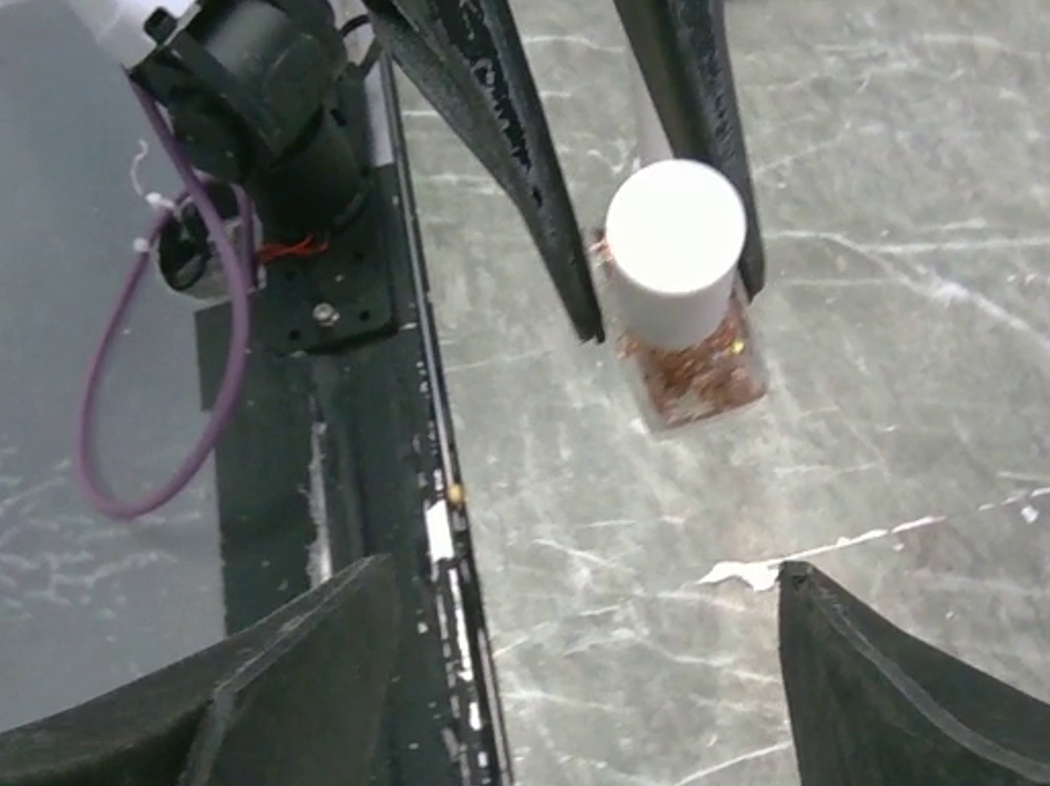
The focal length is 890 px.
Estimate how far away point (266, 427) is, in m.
0.469
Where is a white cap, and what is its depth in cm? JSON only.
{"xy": [673, 219], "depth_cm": 9.9}
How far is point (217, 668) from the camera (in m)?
0.097
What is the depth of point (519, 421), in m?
0.455
